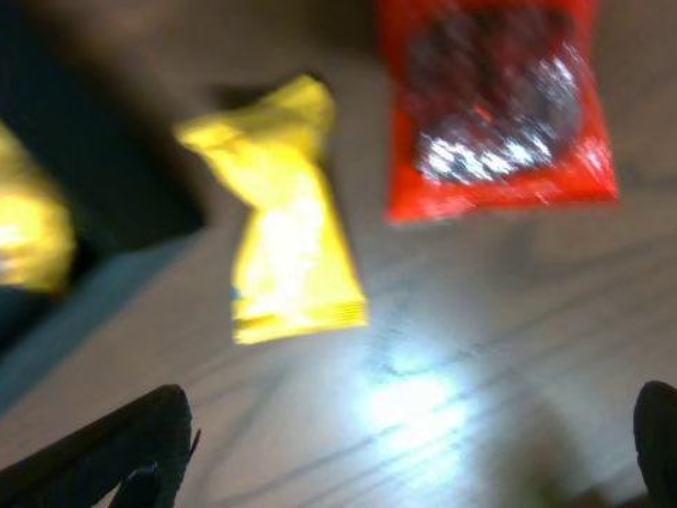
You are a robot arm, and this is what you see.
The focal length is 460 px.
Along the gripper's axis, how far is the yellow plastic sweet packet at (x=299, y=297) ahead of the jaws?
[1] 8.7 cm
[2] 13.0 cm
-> 2
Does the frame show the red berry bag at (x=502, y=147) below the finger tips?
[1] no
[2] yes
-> 1
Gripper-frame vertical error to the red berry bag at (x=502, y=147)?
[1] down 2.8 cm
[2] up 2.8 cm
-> 2
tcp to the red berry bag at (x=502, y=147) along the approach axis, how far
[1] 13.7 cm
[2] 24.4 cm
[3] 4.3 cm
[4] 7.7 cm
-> 1
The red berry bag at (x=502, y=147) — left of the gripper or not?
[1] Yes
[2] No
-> 2
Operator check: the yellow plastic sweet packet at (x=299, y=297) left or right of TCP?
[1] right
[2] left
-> 2
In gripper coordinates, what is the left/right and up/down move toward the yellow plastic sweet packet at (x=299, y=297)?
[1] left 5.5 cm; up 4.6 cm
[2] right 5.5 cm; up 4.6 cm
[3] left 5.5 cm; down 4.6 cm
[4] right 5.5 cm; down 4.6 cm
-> 3
